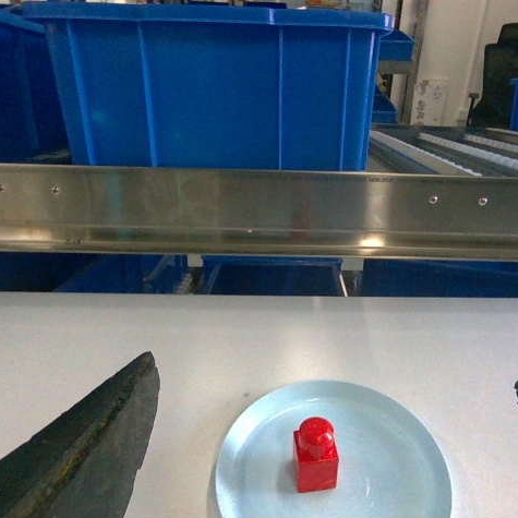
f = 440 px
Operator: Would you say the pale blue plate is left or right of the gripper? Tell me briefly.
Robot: Should be right.
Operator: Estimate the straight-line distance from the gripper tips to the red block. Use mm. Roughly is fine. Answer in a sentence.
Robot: That's about 253 millimeters.
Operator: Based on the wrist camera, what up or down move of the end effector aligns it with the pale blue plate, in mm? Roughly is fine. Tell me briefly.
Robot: 250 millimeters down.
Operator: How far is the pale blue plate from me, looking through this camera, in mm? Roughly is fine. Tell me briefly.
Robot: Estimated at 357 millimeters.
